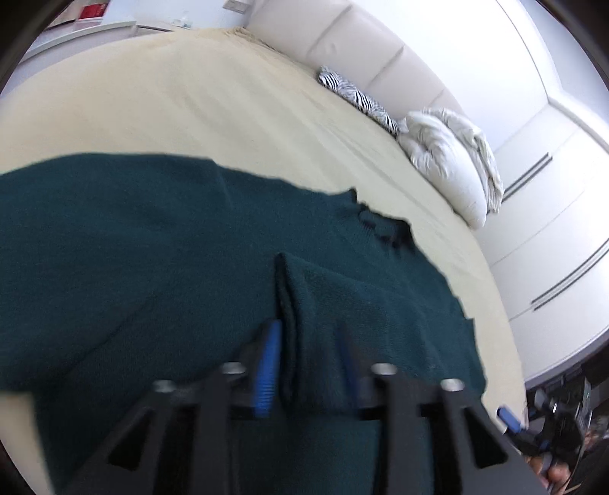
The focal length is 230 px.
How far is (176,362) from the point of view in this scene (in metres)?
0.08

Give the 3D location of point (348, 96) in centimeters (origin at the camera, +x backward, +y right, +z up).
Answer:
(-105.2, 25.0, 93.8)

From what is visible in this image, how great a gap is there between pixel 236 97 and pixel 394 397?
399 mm

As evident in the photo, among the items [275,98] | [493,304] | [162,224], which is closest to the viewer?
[162,224]

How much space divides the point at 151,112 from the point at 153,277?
19.8 centimetres

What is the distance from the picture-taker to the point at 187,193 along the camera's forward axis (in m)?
0.12

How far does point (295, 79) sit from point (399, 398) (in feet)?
3.07

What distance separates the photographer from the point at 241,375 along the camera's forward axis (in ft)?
0.23

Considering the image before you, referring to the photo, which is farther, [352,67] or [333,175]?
[352,67]

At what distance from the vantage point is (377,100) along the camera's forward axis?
1252 mm

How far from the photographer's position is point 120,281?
0.08 meters

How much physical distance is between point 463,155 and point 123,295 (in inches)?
50.02

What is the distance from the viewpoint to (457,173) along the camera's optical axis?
86.7 cm

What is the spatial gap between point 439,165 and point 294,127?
2.836 ft

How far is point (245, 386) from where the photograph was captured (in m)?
0.07

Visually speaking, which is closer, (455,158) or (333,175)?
(333,175)

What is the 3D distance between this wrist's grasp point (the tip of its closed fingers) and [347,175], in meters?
0.29

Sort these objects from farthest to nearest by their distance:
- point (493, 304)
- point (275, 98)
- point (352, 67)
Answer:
point (352, 67), point (493, 304), point (275, 98)

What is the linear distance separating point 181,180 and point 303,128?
0.31 m

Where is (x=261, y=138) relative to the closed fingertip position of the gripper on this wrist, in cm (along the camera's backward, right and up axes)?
(-12.6, -5.3, 18.9)

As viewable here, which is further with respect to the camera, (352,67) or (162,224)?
(352,67)

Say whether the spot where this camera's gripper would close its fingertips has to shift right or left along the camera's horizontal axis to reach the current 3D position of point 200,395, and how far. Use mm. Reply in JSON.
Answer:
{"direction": "left", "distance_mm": 33}

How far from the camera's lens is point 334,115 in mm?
593

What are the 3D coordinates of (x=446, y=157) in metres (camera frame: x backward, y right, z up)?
(-0.841, 0.651, 0.480)

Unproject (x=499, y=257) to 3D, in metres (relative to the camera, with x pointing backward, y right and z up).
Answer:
(-1.437, 1.624, 0.042)

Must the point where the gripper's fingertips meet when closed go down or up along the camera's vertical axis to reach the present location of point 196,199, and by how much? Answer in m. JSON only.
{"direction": "up", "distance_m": 0.073}

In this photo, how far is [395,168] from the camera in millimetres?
638
